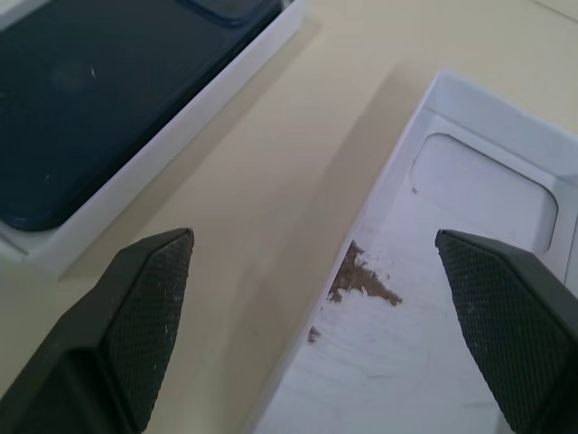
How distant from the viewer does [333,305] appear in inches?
6.09

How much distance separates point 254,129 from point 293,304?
0.304 ft

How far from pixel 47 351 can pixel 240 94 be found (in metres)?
0.167

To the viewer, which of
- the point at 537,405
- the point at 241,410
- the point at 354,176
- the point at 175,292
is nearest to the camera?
the point at 537,405

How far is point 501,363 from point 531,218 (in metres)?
0.155

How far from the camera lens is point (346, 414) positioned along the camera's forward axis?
13.7 centimetres

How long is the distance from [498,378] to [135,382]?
0.236 feet

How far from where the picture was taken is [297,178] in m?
0.180

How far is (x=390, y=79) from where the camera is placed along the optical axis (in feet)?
0.719

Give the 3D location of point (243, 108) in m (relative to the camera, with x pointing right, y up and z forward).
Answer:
(-0.022, 0.058, 0.193)

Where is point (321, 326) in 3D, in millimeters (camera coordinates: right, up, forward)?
(16, -47, 150)

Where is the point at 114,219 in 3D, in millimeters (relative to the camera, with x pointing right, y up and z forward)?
(-73, -2, 152)

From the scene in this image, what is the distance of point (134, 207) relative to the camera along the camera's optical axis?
0.513 feet

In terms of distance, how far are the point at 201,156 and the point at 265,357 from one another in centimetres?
9.8

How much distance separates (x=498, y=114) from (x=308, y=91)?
110 millimetres

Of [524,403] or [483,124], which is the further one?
[483,124]

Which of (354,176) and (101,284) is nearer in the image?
(101,284)

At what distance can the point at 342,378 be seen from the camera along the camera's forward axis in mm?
142

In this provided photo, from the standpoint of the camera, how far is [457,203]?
189 millimetres

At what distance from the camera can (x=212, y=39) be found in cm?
19.2

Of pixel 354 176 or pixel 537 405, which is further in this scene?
pixel 354 176

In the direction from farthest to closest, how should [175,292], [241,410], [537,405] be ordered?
[241,410] > [175,292] > [537,405]

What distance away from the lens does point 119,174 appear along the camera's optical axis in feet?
0.491
